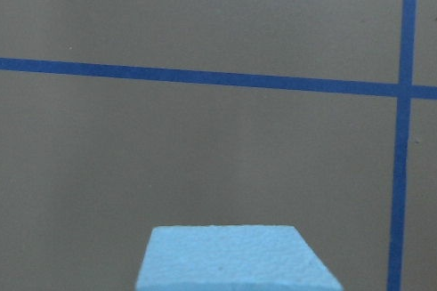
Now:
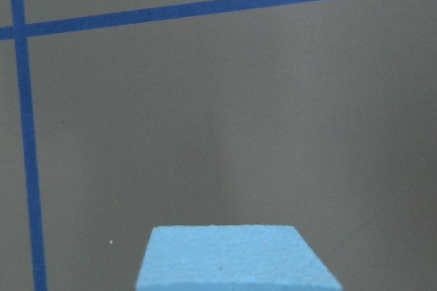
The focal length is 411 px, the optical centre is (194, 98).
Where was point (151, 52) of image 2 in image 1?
[30, 99]
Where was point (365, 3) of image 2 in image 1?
[224, 92]
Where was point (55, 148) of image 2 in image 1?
out of view
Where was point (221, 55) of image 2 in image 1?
[90, 114]
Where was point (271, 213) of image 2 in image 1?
[108, 263]
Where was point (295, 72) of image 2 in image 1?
[152, 143]
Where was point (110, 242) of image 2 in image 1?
out of view
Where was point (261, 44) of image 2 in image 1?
[127, 111]
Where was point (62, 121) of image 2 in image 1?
out of view
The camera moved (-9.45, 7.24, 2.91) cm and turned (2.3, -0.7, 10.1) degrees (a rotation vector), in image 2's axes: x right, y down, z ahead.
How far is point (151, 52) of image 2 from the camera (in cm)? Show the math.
Same point in image 1: (30, 99)
Lens distortion: small
With the camera's turn undone = (30, 99) rotated by (-2.3, 0.7, -10.1) degrees = (40, 144)
Shift in x = 40 − 151 = -111 px
Pixels from centre = 40 − 194 = -154 px
Depth = (focal length × move right − pixels from centre × move ahead) / shift = (411 × (-9.45) − (-154) × 2.91) / (-111) = (-3883.95 − (-448.14)) / (-111) = -3435.81 / (-111) = 31.0 cm
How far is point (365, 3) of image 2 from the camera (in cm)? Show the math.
Same point in image 1: (224, 92)
Lens distortion: small
With the camera's turn undone = (224, 92) rotated by (-2.3, 0.7, -10.1) degrees = (229, 103)
Shift in x = 229 − 365 = -136 px
Pixels from centre = 229 − 194 = 35 px
Depth = (focal length × move right − pixels from centre × move ahead) / shift = (411 × (-9.45) − 35 × 2.91) / (-136) = (-3883.95 − 101.85) / (-136) = -3985.8 / (-136) = 29.3 cm
